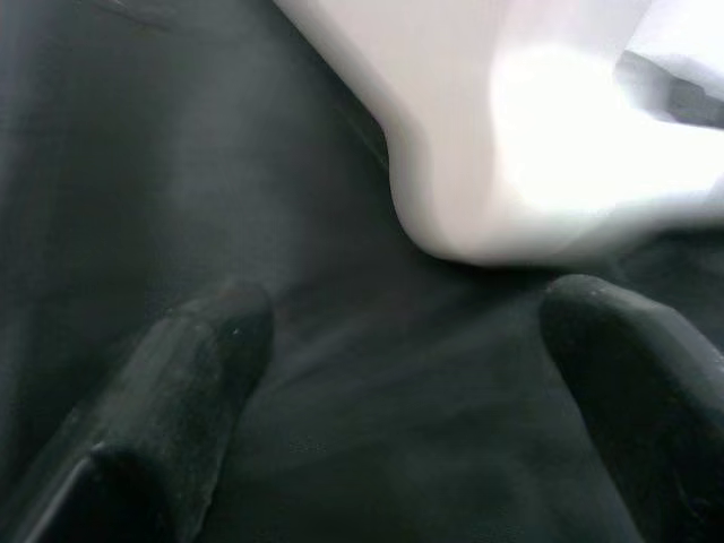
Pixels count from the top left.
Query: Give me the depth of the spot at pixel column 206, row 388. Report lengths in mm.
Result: 69 millimeters
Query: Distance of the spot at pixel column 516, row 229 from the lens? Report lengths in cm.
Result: 12.5 centimeters
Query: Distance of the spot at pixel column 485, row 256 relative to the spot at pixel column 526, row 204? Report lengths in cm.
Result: 1.9 centimeters
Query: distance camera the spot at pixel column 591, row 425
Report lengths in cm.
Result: 8.2 centimeters
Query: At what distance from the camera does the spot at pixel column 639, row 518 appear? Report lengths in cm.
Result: 6.7 centimeters
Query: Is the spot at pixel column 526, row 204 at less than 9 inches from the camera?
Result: Yep
